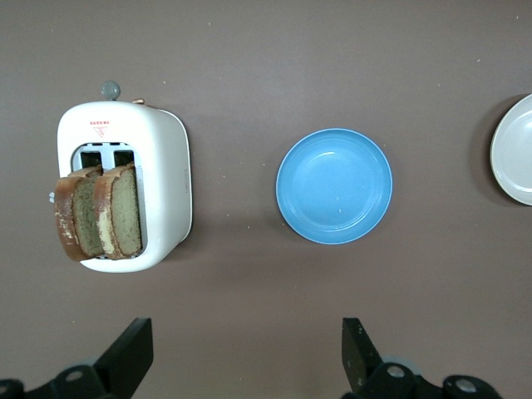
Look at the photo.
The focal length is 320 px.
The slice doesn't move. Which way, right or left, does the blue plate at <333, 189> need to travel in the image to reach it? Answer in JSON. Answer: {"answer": "left"}
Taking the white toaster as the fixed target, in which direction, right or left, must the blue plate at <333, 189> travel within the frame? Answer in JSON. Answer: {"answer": "left"}
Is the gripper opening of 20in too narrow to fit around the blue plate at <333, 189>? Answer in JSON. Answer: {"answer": false}
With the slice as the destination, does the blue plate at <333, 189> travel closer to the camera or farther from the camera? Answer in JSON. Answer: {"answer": "closer"}
